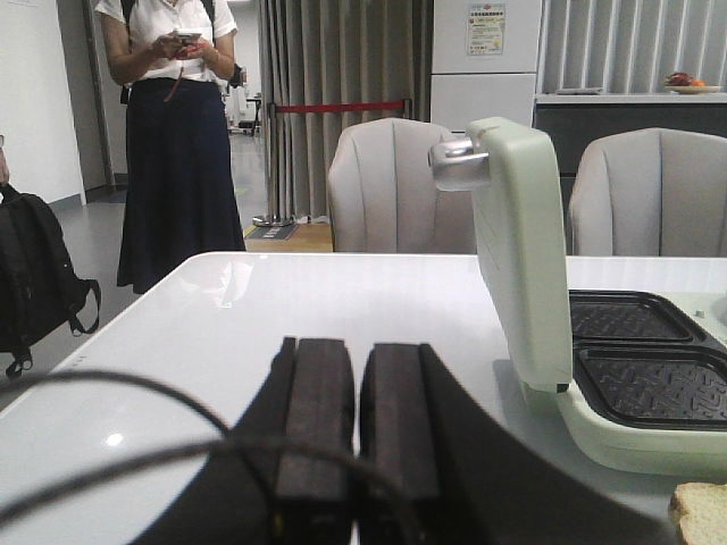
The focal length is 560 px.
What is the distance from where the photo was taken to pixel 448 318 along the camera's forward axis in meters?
0.67

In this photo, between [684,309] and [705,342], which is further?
[684,309]

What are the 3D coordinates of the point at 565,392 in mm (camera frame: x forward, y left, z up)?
(402, -144, -104)

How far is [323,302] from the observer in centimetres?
72.1

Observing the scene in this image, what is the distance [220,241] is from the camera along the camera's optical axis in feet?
7.28

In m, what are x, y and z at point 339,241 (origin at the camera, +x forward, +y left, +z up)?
(1.674, 0.076, 0.018)

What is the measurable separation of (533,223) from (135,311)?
0.54 meters

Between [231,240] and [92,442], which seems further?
[231,240]

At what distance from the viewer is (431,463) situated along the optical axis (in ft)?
0.27

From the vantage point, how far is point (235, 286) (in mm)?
780

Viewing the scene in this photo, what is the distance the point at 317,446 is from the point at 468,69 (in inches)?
130.52

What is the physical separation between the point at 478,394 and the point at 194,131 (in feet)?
5.93

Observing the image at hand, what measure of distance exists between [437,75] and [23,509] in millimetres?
3339

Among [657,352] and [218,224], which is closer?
[657,352]

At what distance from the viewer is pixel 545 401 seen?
1.507ft

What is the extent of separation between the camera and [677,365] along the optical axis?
1.475 feet

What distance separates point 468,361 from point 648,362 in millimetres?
169

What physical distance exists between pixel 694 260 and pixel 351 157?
1.04 metres

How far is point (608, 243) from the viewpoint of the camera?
4.335 ft

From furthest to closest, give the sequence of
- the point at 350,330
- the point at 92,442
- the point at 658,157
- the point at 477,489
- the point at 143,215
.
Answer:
1. the point at 143,215
2. the point at 658,157
3. the point at 350,330
4. the point at 92,442
5. the point at 477,489

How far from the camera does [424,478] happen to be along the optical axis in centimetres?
8.1

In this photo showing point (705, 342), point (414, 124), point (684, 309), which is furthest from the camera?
point (414, 124)

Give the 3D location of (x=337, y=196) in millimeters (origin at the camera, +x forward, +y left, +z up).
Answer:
(1640, 78, 148)
